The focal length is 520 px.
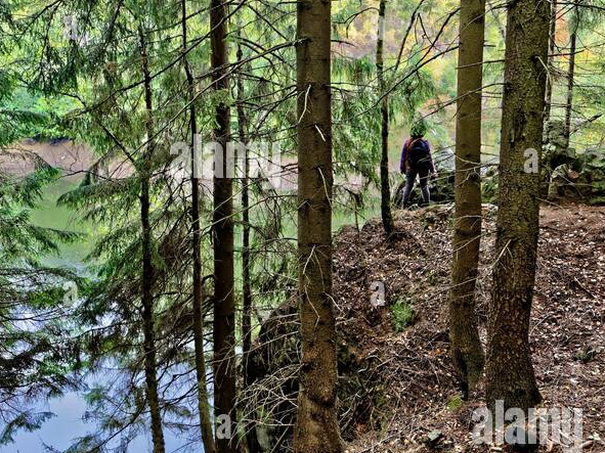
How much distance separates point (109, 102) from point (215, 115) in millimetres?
1515

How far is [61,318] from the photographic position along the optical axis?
8.43 metres

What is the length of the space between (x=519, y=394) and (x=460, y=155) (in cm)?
245

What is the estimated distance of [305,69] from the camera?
15.7 ft

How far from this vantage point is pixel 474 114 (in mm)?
6112

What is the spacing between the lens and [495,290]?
190 inches

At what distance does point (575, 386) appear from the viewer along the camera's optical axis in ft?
18.8

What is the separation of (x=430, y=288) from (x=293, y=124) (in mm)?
4070

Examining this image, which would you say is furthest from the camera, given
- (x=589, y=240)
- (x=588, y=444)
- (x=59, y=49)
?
(x=589, y=240)

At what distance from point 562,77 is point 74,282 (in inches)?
300

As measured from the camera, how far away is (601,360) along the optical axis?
617cm

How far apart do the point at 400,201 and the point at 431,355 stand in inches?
208

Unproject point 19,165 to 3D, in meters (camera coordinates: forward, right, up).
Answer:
(7.67, -4.55, 0.99)

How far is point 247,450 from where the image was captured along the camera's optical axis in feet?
29.3

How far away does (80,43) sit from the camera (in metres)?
5.89

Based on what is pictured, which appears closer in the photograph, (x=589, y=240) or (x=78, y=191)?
(x=78, y=191)

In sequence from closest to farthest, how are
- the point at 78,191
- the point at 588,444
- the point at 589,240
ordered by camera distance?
the point at 588,444 → the point at 78,191 → the point at 589,240

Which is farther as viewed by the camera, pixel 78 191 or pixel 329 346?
pixel 78 191

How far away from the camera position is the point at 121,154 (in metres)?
7.78

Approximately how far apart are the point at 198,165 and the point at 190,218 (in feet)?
2.90

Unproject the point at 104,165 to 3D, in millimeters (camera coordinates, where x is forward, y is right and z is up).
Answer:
(7751, -3151, 976)

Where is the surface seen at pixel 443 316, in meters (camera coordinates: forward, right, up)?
(7.67, 1.86, -1.23)

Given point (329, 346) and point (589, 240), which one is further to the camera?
point (589, 240)
